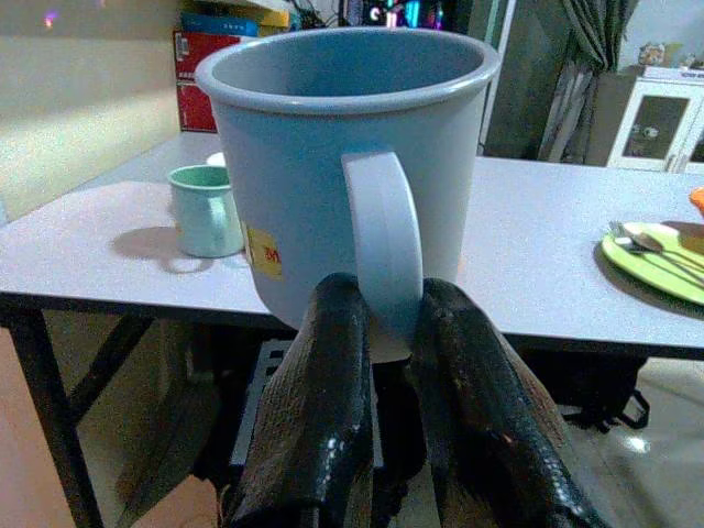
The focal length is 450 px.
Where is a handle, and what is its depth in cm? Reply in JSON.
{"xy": [383, 246], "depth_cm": 8.3}
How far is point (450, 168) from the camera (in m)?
0.111
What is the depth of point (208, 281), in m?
0.419
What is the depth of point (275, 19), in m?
1.051
